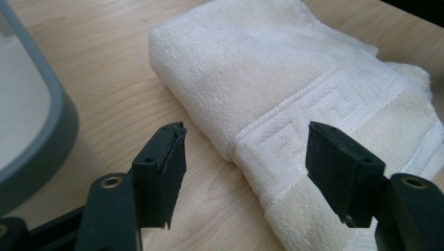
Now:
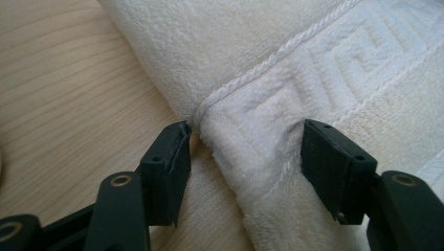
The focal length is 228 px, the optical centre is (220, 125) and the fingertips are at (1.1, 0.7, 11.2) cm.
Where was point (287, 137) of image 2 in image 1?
[291, 160]
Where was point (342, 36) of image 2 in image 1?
[322, 95]
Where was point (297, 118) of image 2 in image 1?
[297, 147]
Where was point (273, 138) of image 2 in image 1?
[281, 161]
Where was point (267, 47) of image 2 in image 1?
[271, 103]
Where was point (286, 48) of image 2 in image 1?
[284, 104]
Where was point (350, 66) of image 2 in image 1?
[329, 114]
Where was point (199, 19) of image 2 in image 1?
[227, 90]
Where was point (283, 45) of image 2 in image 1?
[281, 102]
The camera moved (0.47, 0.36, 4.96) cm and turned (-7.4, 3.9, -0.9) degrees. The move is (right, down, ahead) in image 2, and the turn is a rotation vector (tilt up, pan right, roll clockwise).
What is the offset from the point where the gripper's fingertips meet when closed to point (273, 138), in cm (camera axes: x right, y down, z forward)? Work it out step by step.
Match in image 1: (281, 161)
Lens distortion: small, but the shift is too small to rely on once the turn is undone
Depth ≈ 9.4 cm
Right of the camera = (x - centre x) * depth / focal length = (273 - 220) * 9.4 / 228 = 2.2 cm
Down from the camera = (y - centre y) * depth / focal length = (138 - 125) * 9.4 / 228 = 0.5 cm
From the fingertips = (right, down, depth) - fingertips = (2.2, 0.5, 9.4) - (1.1, 0.7, 11.2) = (1.1, -0.2, -1.8) cm
Would the fingertips close on that exact spot? yes
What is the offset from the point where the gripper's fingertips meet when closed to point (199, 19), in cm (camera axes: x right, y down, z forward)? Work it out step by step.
Match in image 1: (227, 90)
Lens distortion: small
Corrected for the turn = (227, 90) rotated by (7.4, -3.9, 0.9) degrees = (212, 59)
Parallax in y = 59 - 19 = 40 px
Pixels from centre = 59 - 125 = -66 px
Depth = (focal length * move down - pixels from centre * move ahead) / parallax = (228 * 0.36 - (-66) * 4.96) / 40 = (82.08 - (-327.36)) / 40 = 409.44 / 40 = 10.2 cm
Right of the camera = (x - centre x) * depth / focal length = (199 - 220) * 10.2 / 228 = -0.9 cm
Down from the camera = (y - centre y) * depth / focal length = (19 - 125) * 10.2 / 228 = -4.7 cm
From the fingertips = (right, down, depth) - fingertips = (-0.9, -4.7, 10.2) - (1.1, 0.7, 11.2) = (-2.0, -5.4, -1.0) cm
Would the fingertips close on that exact spot? no
